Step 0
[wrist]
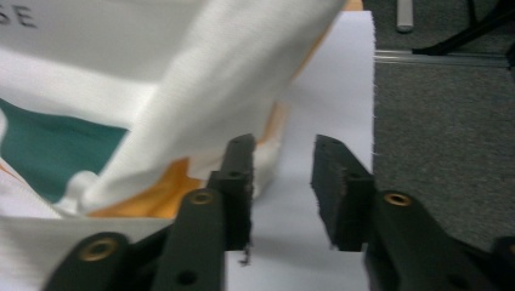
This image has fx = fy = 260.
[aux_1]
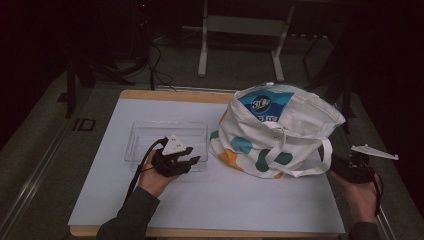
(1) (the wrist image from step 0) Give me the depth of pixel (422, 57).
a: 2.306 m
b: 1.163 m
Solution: b
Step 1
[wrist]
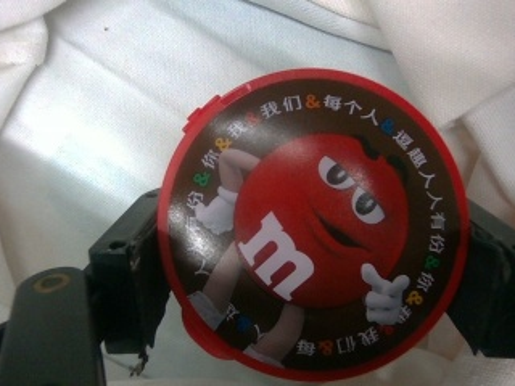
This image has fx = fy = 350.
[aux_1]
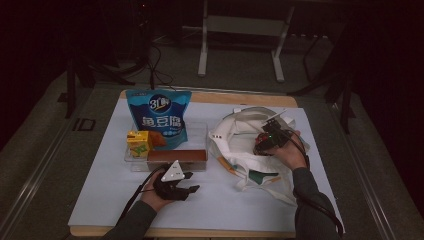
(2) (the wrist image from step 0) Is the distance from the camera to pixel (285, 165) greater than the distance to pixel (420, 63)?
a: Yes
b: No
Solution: b
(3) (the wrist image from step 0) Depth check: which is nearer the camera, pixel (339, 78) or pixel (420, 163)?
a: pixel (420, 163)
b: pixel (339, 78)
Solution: b
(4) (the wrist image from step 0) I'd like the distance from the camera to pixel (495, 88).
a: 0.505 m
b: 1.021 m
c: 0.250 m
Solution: b
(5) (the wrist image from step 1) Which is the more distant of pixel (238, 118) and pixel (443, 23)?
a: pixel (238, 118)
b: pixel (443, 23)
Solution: b
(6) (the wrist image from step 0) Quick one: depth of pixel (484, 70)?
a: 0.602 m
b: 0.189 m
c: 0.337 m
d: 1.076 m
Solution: d
